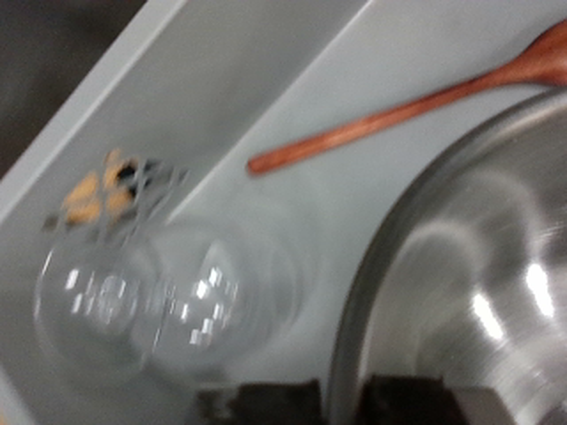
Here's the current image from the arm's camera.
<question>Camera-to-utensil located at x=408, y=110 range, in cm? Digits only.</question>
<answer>30.9</answer>
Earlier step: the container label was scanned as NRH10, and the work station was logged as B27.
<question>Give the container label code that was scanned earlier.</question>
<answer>NRH10</answer>
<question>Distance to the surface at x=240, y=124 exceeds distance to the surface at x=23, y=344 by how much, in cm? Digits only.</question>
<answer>5.7</answer>
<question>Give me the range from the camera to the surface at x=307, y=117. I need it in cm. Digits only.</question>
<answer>33.8</answer>
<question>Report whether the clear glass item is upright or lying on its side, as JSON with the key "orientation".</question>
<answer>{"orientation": "lying on its side"}</answer>
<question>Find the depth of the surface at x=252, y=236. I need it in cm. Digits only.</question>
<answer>34.6</answer>
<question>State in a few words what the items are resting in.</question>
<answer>A light grey bin</answer>
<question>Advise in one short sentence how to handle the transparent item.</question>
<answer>Grip it gently and avoid knocking it, as it looks fragile.</answer>
